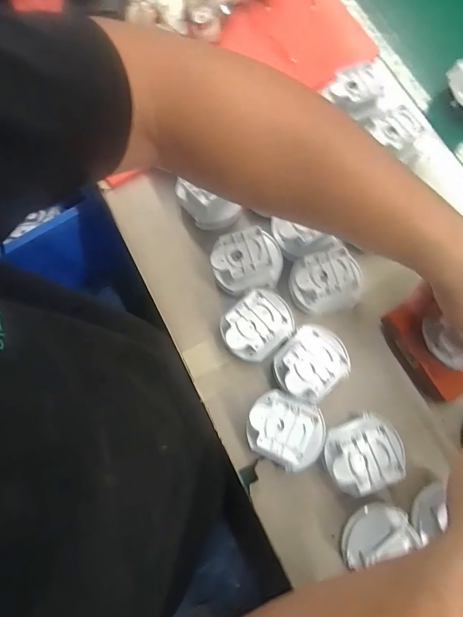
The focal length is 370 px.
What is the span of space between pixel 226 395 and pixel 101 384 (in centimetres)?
13.9

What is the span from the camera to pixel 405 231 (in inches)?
9.15

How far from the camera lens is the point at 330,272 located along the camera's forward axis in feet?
1.167

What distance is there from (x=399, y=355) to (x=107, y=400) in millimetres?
280

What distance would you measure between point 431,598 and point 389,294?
11.06 inches

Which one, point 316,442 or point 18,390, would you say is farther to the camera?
point 316,442

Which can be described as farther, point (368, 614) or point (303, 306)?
point (303, 306)

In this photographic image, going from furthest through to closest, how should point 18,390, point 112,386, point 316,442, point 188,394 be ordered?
point 188,394 > point 316,442 > point 112,386 > point 18,390

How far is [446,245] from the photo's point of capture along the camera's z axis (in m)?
0.230

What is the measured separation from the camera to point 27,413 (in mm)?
202

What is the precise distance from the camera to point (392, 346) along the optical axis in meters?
0.380

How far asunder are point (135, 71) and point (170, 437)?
27.0 centimetres

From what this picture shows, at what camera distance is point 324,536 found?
334mm

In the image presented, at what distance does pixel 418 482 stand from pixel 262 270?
0.805ft

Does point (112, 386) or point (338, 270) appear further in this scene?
point (338, 270)

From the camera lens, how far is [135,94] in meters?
0.204

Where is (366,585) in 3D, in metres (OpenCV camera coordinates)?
(0.085, 0.176, 0.236)

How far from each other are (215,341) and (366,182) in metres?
0.217

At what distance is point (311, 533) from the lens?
335mm

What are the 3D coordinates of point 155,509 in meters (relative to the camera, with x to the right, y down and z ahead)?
(-0.058, 0.152, 0.282)

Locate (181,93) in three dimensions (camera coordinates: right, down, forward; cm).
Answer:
(-2.7, -11.7, 20.3)

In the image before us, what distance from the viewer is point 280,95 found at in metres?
0.205

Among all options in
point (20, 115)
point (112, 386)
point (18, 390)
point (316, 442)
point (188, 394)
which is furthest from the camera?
point (188, 394)
